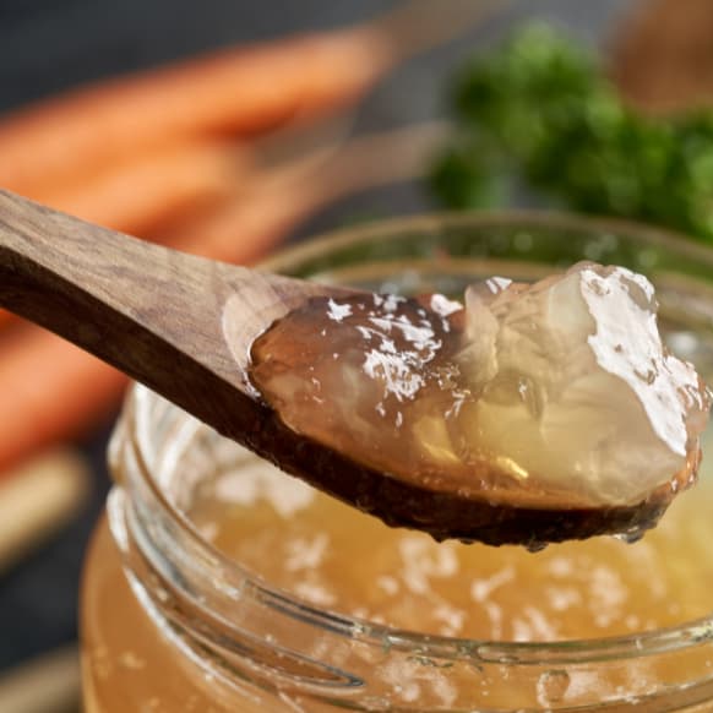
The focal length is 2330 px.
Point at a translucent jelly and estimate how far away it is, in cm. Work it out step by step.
Position in the image: (496, 387)
Opposite edges: (250, 369), (706, 406)
Size in the image = √((706 - 250)² + (406 - 369)²) = 457 px
Physical size ≈ 4.2 cm
Depth = focal length × physical size / size in the image = 2330 × 4.2 / 457 = 21.4 cm
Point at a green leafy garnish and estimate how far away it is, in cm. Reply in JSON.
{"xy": [589, 145], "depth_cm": 32.6}
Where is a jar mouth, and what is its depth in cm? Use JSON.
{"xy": [615, 646], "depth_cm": 21.2}
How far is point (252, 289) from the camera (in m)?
0.225
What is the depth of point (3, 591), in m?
0.342
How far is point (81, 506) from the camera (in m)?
0.352
